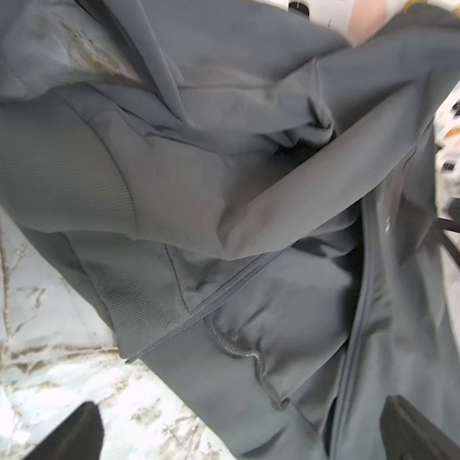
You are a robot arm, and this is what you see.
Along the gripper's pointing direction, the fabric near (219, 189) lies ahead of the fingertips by 16.8 cm.
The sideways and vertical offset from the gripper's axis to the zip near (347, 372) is 10.7 cm to the right and 15.6 cm down.
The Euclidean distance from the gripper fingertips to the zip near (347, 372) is 24.6 cm.
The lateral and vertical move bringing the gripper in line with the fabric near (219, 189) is 1.3 cm to the left and 1.4 cm up.
